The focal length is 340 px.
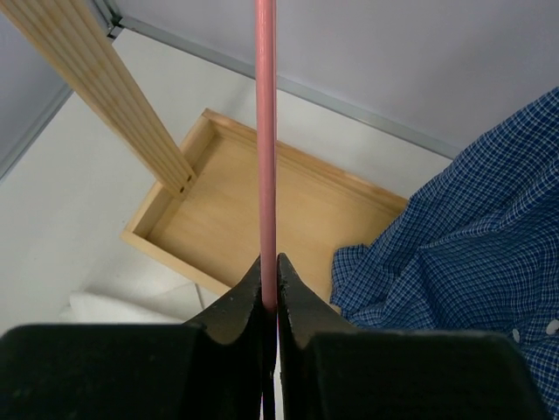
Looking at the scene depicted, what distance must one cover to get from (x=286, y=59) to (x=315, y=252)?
326 millimetres

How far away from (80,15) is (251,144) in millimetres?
313

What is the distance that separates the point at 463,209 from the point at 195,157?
38.4 centimetres

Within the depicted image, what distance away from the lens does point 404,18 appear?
410mm

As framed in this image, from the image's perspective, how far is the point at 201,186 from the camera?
21.54 inches

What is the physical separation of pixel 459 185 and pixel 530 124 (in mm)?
87

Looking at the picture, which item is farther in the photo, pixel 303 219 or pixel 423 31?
pixel 303 219

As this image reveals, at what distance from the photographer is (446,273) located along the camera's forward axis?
1.315 feet

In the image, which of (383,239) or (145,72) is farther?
(145,72)

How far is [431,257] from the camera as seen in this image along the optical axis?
0.41 meters

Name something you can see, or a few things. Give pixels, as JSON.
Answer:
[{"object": "hanger", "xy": [264, 131]}]

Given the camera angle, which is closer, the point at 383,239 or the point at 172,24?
the point at 383,239

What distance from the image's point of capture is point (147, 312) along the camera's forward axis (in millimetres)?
451

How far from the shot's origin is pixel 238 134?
53.2 cm

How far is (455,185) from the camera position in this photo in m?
0.36

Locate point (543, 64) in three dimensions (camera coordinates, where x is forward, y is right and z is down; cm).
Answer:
(38.3, 29.9, -16.8)

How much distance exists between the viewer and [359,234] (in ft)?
1.68

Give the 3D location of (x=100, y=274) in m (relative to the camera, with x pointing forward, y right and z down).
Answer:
(0.513, -0.271, 0.093)
